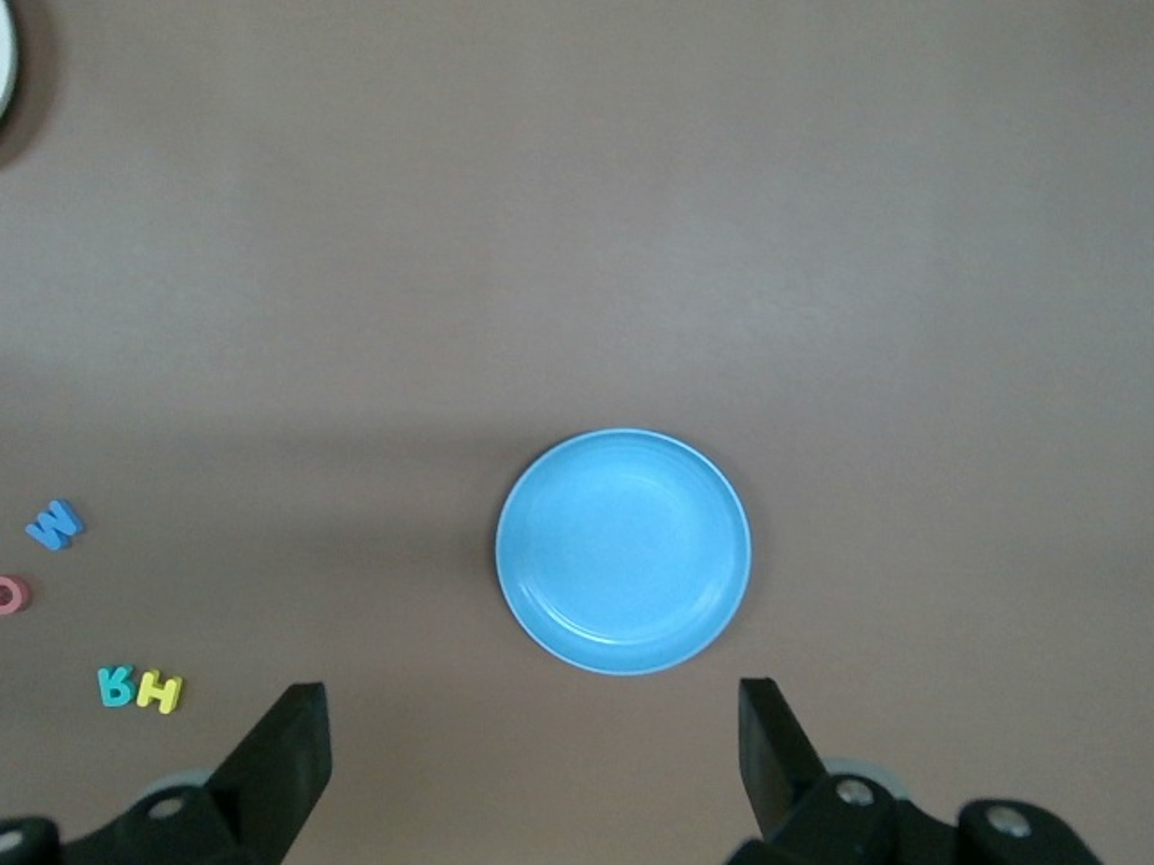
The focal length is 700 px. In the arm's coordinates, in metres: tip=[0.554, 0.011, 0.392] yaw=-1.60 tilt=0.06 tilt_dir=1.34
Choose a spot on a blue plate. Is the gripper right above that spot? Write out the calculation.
Blue plate: at (626, 548)
Going straight down, the gripper lands at: (593, 460)
Error right in the image: about 0.025 m
Error up in the image: about -0.071 m
Image right, in the arm's axes = (cos(yaw), sin(yaw)) = (cos(-1.60), sin(-1.60)) = (-0.029, -1.000)
Image up, in the arm's axes = (-sin(yaw), cos(yaw)) = (1.000, -0.029)
Move = error right * image right + error up * image up = 0.025 * (-0.029, -1.000) + (-0.071) * (1.000, -0.029) = (-0.072, -0.023) m
Target = tip + move = (0.554, 0.011) + (-0.072, -0.023) = (0.482, -0.012) m
Distance to move = sqrt((-0.072)^2 + (-0.023)^2) = 0.076 m
Lined up (within 0.02 m)? 0.076 >= 0.02, so no
